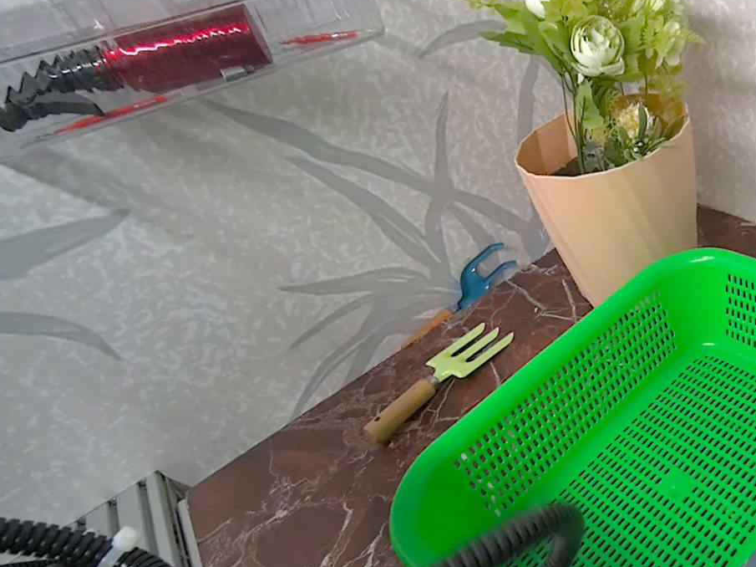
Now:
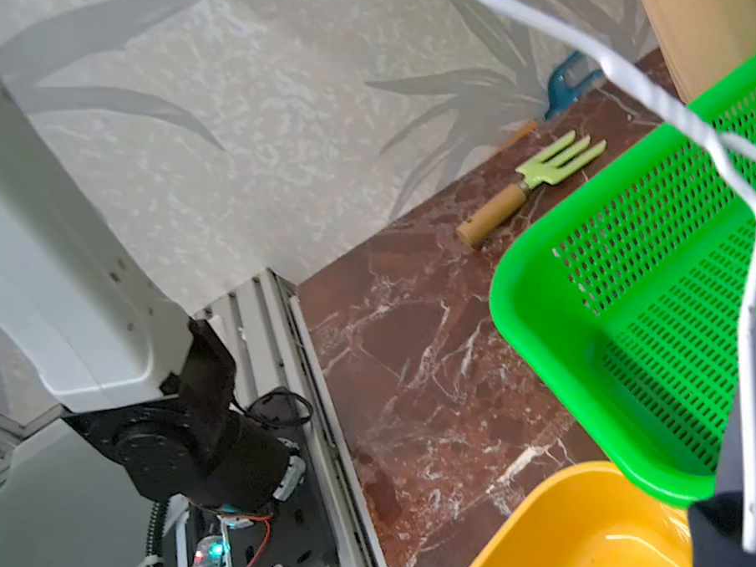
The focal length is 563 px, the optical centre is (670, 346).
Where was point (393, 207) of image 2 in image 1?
[299, 399]
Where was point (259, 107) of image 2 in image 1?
[165, 318]
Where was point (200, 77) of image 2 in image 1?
[104, 295]
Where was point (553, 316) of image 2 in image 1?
[454, 526]
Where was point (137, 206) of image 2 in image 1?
[14, 422]
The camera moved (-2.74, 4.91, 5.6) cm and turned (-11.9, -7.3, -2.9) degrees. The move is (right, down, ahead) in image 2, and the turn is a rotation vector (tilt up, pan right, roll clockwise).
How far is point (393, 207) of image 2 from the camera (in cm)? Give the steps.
Same point in image 1: (299, 399)
Lens distortion: small, but non-square pixels can throw off triangulation
Estimated depth ≈ 71.9 cm
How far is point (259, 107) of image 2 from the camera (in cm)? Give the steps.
Same point in image 1: (165, 318)
Lens distortion: small, but non-square pixels can throw off triangulation
Estimated depth ≈ 59.1 cm
